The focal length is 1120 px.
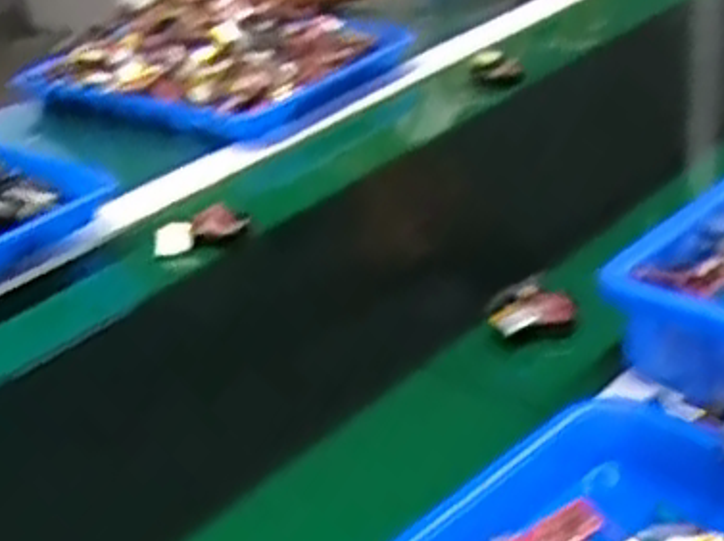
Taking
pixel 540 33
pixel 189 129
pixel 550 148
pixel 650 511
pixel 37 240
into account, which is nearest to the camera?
pixel 650 511

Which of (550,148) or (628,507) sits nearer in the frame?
(628,507)

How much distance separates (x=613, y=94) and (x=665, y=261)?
78.7cm

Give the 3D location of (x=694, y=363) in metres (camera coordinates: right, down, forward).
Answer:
(0.164, 0.046, 0.549)

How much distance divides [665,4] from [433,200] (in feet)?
1.263

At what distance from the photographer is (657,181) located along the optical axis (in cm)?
142.9

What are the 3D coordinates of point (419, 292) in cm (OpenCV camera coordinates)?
(7.8, 3.0, 152.5)

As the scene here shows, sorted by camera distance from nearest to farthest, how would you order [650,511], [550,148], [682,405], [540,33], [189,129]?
[650,511], [682,405], [189,129], [540,33], [550,148]

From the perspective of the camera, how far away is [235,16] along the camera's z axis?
1.016 metres

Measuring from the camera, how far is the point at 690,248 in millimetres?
574

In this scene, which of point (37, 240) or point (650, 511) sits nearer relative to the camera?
point (650, 511)

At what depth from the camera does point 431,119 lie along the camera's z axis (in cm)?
163.7

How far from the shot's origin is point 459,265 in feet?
4.942

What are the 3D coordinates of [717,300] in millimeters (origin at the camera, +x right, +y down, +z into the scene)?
(166, 14, 521)

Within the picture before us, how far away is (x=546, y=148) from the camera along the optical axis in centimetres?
137.6

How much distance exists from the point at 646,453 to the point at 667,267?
0.100m

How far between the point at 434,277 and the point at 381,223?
0.112 metres

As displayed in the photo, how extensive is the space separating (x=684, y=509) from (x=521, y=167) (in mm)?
951

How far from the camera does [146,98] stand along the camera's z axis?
0.953 m

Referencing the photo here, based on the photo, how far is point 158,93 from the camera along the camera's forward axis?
96.5cm

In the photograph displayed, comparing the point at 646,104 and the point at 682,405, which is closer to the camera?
the point at 682,405

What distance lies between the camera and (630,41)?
1239mm

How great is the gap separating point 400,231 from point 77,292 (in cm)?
70.0
